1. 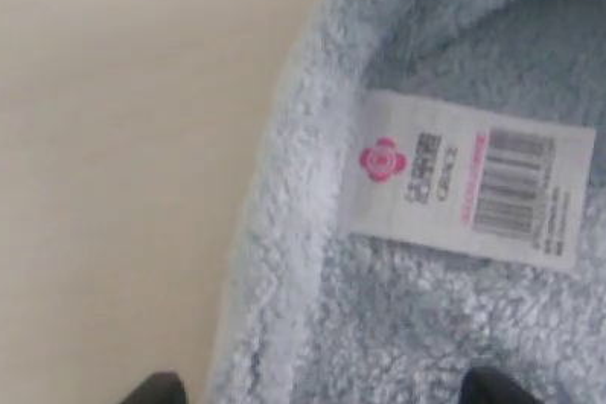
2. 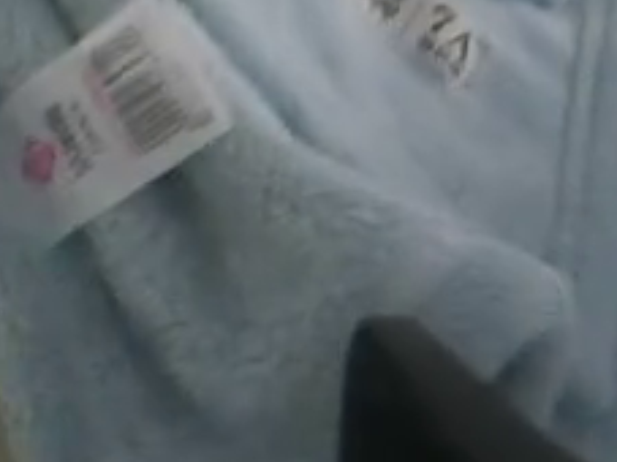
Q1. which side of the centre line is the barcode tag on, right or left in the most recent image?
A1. left

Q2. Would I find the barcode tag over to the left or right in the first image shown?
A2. right

